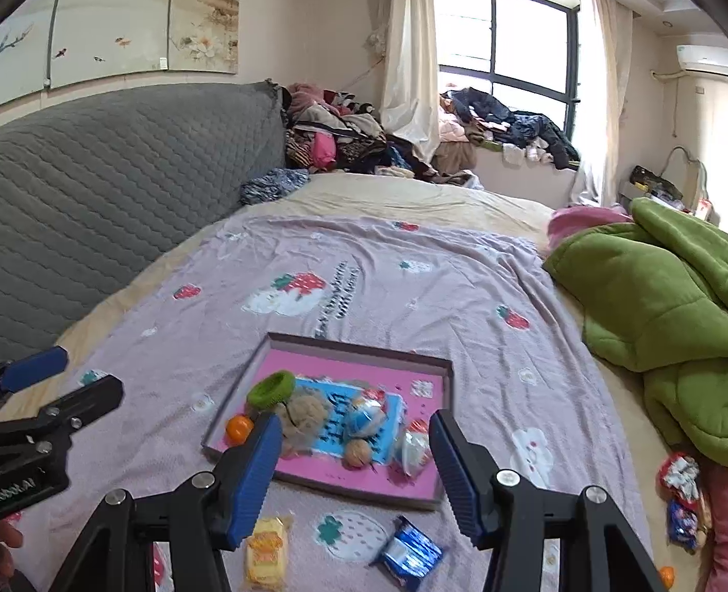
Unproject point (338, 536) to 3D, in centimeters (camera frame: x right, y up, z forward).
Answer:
(-2.6, -25.1, 26.2)

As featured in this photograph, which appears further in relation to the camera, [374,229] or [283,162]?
[283,162]

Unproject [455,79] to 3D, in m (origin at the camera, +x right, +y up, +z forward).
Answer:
(0.918, 2.238, 2.574)

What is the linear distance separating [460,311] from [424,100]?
2144 mm

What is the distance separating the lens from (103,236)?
25.05 inches

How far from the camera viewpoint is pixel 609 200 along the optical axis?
1977 mm

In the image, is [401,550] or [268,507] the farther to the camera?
[268,507]

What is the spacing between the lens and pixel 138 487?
0.27 m

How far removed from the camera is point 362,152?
180.5 cm

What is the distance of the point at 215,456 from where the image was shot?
32.9 cm

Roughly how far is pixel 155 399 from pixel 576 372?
0.69 metres

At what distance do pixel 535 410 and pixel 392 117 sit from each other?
90.25 inches

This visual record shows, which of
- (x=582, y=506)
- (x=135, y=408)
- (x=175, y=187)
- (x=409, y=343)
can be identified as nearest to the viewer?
(x=582, y=506)

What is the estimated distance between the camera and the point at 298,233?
893mm

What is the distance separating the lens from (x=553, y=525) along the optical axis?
0.06m

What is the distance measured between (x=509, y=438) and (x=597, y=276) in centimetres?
45.9

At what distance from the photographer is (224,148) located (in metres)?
1.14

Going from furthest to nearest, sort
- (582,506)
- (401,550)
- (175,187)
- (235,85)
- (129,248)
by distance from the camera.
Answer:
(235,85) > (175,187) > (129,248) > (401,550) > (582,506)

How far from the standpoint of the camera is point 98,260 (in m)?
0.62

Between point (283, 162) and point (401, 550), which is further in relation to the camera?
point (283, 162)

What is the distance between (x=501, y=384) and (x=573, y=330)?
232mm

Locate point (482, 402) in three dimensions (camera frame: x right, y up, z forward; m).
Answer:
(0.176, -0.153, 0.425)

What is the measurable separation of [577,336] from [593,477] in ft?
1.00
